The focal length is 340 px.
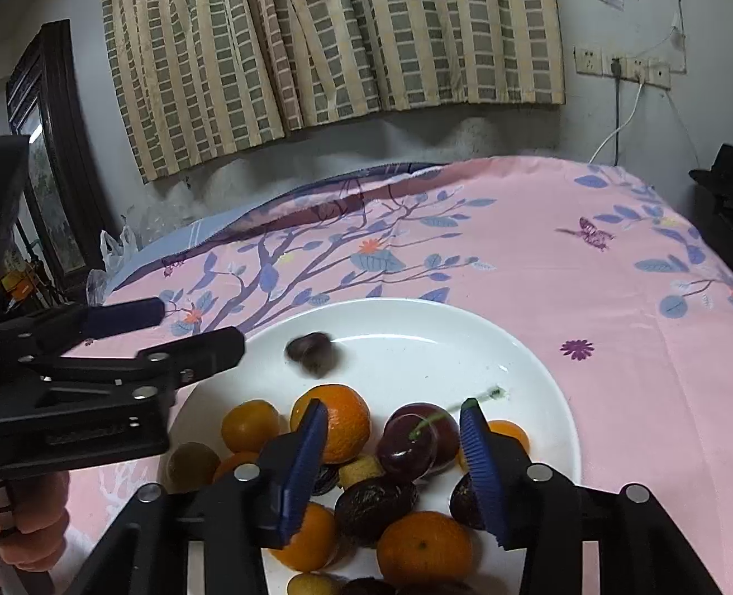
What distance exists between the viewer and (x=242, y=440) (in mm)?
186

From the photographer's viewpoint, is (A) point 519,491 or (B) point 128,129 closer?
(A) point 519,491

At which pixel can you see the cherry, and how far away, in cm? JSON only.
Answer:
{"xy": [417, 444], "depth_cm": 15.3}

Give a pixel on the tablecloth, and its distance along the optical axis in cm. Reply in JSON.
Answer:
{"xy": [645, 304], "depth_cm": 22.5}

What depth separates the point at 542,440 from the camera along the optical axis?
0.525 ft

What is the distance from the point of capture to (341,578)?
13.4 centimetres

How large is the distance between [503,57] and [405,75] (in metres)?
0.251

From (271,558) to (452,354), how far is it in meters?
0.180

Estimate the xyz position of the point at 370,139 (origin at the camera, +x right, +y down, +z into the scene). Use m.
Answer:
(0.005, -0.477, 0.963)

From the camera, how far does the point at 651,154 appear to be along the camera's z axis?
720mm

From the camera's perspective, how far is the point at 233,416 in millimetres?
197

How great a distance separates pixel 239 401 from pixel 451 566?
191 mm

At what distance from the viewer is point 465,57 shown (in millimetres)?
652

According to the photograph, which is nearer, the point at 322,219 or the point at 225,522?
the point at 225,522

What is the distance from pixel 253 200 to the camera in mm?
1154

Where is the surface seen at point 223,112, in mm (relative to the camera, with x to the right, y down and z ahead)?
(-432, -553, 855)

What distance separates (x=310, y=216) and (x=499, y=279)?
309mm

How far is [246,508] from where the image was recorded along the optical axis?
64 mm

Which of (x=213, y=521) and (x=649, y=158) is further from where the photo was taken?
(x=649, y=158)
